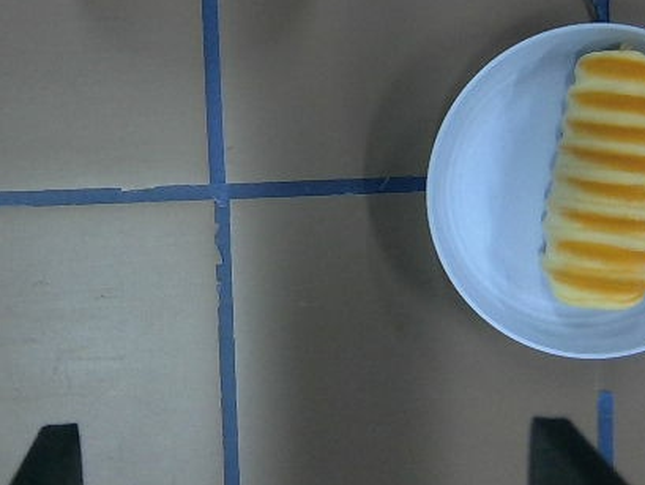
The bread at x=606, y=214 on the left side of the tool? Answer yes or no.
No.

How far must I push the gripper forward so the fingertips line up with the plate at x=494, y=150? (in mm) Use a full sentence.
Along where the gripper points, the separation between its tips and the plate at x=494, y=150 is 304 millimeters.

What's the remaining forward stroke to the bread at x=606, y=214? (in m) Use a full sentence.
The axial distance from the jaws to the bread at x=606, y=214 is 0.257 meters.

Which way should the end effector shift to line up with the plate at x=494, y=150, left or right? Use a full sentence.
To grasp the plate at x=494, y=150, the jaws have to slide right.

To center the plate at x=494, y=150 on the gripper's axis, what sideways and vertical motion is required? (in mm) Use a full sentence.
Aligning the claw with the plate at x=494, y=150 in gripper coordinates takes 142 millimeters to the right and 38 millimeters up.

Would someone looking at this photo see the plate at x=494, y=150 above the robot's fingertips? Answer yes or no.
Yes.

